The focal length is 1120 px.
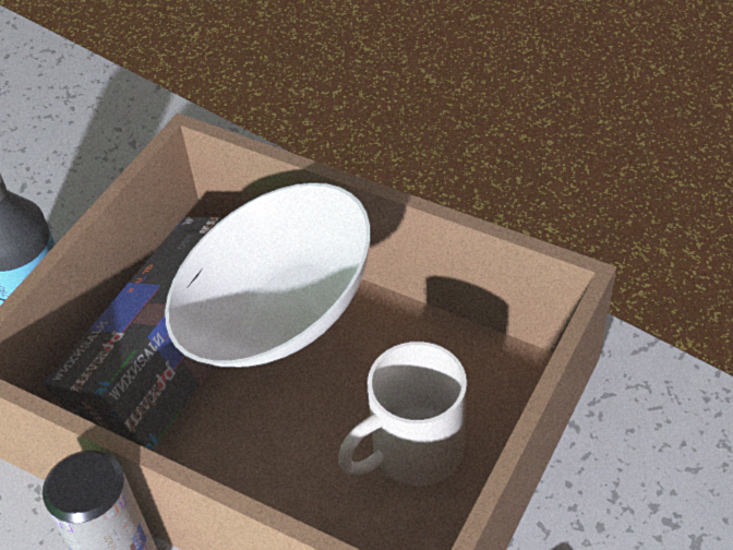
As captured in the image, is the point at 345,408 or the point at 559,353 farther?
the point at 345,408

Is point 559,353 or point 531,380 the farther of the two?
point 531,380

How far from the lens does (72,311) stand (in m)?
0.911

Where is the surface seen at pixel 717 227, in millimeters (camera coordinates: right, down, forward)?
(608, -82, 1932)

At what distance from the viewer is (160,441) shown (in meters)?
0.898

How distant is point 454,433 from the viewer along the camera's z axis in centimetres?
82.3

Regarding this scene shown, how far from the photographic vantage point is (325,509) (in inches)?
33.53

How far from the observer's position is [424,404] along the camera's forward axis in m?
0.896

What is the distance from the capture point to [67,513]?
71.4 centimetres

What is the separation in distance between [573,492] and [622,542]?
53 mm

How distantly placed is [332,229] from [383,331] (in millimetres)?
124

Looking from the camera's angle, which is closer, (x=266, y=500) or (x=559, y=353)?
(x=559, y=353)

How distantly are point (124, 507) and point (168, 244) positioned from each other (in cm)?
27.2

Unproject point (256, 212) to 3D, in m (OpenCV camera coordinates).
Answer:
(-0.088, -0.050, 0.901)

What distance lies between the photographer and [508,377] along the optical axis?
0.920 metres

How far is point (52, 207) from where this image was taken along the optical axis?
107.4 cm

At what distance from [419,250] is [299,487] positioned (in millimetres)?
215

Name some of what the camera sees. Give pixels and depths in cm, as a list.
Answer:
- bowl (269, 276): 89.2 cm
- mug (412, 395): 88.7 cm
